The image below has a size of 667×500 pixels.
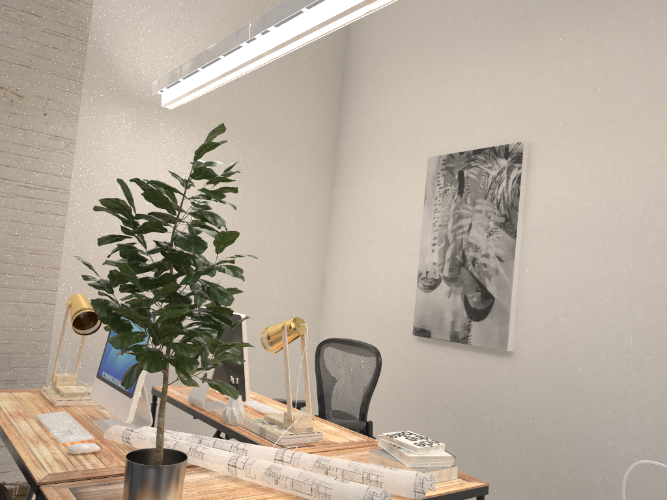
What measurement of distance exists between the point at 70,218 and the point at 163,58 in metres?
1.22

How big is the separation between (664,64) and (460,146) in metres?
1.23

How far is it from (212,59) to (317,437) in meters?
1.84

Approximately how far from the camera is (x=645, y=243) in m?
2.73

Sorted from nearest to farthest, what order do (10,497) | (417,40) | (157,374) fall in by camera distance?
(10,497) → (157,374) → (417,40)

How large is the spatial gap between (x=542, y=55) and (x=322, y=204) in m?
2.01

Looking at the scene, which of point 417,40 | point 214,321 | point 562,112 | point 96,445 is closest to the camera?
point 214,321

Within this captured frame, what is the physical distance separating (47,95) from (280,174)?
1658 mm

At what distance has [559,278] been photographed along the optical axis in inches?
120

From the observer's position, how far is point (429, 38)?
13.2ft

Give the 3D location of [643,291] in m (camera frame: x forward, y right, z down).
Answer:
(2.71, 1.45, 0.15)

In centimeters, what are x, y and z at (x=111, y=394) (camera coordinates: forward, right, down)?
(233, -90, 55)

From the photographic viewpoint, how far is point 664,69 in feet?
9.02

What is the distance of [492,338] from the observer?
10.8 feet

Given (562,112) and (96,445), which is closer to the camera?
(96,445)

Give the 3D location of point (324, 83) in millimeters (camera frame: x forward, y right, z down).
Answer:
(4653, -71, -1413)

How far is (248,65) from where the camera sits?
2.71 metres

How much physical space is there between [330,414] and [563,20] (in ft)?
8.62

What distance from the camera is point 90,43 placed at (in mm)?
3550

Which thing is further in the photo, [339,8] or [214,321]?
[339,8]

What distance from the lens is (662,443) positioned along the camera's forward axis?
257cm

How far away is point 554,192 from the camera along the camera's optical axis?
313 centimetres
